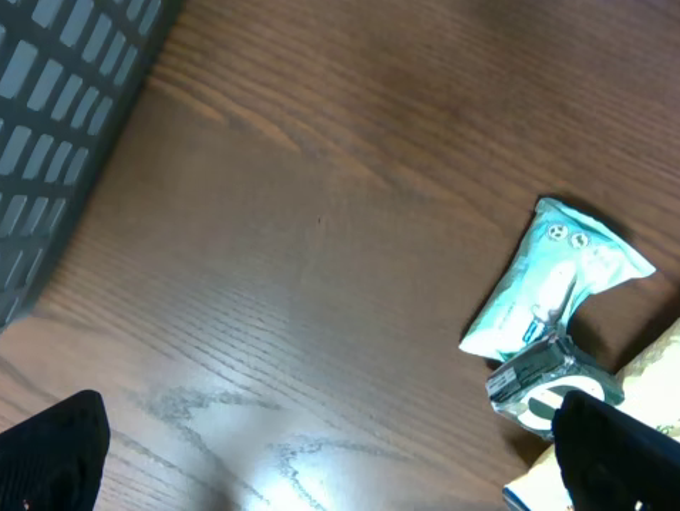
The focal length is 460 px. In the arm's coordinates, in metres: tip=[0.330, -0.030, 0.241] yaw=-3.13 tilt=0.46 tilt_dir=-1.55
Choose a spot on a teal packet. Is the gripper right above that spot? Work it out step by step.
Teal packet: at (574, 261)
Going straight down, the gripper lands at: (324, 303)
Gap right in the image ≈ 0.168 m
Gap up in the image ≈ 0.033 m
Image right, in the arm's axes = (cos(yaw), sin(yaw)) = (cos(-3.13), sin(-3.13)) = (-1.000, -0.012)
Image up, in the arm's axes = (-sin(yaw), cos(yaw)) = (0.012, -1.000)
Move = gap right × image right + gap up × image up = 0.168 × (-1.000, -0.012) + 0.033 × (0.012, -1.000) = (-0.168, -0.035) m
Target = tip + move = (0.330, -0.030) + (-0.168, -0.035) = (0.162, -0.065) m
Length of the move = √((-0.168)² + (-0.035)²) = 0.172 m
Lined up (within 0.02 m)? 0.172 ≥ 0.02, so no
